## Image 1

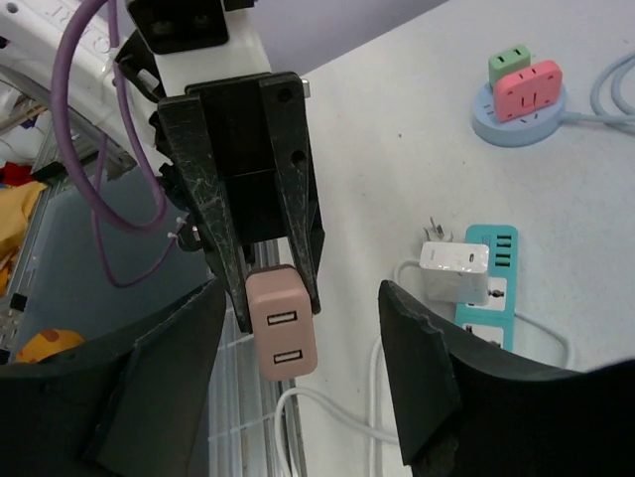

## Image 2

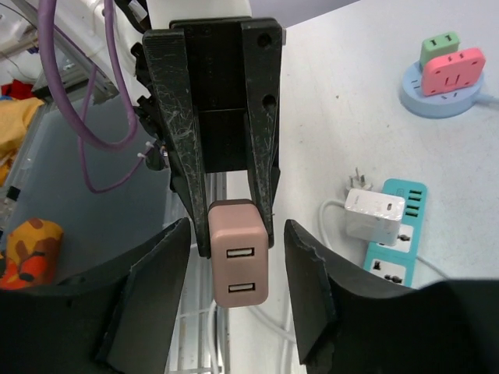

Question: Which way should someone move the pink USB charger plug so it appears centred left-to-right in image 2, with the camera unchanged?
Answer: left

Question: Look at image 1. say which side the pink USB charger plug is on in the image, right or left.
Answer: right

